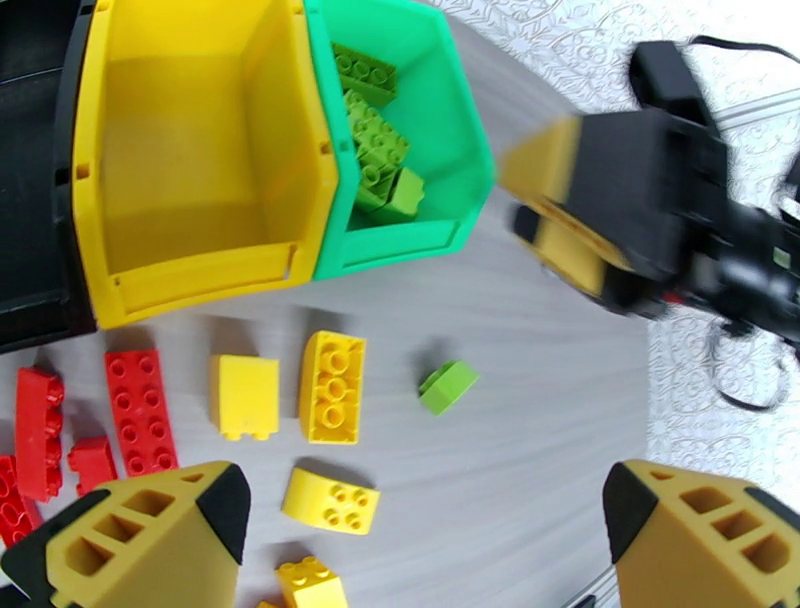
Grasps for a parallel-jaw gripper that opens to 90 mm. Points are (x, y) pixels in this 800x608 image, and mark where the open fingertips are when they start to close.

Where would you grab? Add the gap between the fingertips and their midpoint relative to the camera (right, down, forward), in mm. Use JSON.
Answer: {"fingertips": [[279, 379], [363, 389]], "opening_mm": 59, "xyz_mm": [-56, 55, 252]}

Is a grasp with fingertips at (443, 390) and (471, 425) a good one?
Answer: No

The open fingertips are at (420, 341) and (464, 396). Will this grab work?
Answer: Yes

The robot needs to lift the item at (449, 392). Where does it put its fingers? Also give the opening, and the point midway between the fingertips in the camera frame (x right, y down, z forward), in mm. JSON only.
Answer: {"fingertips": [[413, 417], [453, 353]], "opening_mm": 61, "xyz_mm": [15, 65, 306]}

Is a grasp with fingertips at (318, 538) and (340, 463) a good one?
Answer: Yes

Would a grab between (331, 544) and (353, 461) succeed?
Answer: Yes

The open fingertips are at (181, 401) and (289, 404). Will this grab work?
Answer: Yes

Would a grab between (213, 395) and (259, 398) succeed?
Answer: No

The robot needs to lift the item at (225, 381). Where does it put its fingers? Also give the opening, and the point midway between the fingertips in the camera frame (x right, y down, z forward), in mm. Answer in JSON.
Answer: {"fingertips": [[190, 395], [281, 397]], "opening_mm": 55, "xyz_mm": [-98, 56, 214]}

